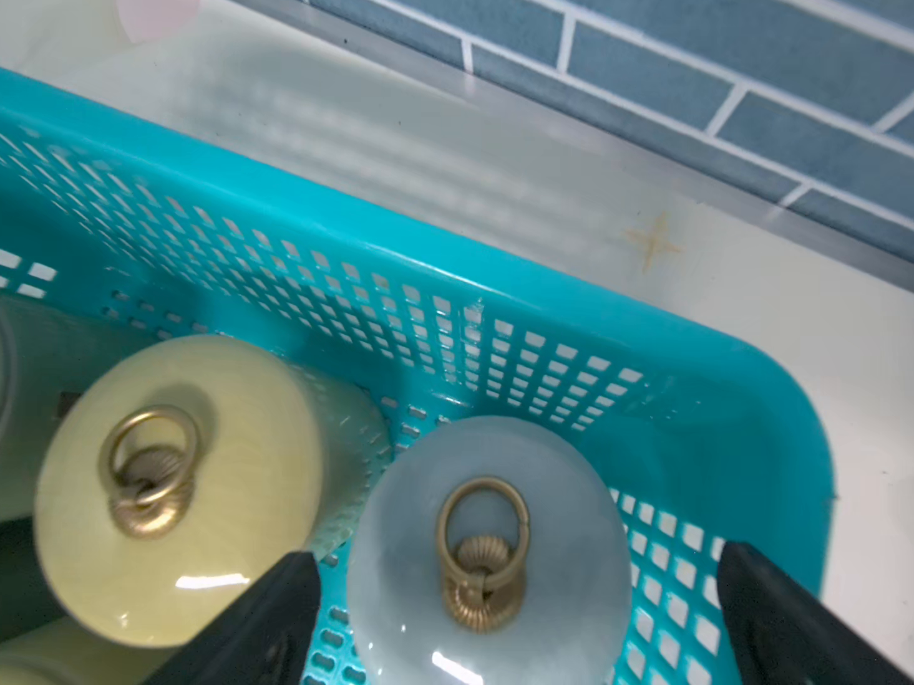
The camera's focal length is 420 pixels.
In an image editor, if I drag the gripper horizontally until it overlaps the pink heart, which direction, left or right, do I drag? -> left
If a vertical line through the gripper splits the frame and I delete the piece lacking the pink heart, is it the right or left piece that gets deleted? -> right
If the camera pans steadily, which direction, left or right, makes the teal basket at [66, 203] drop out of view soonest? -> right
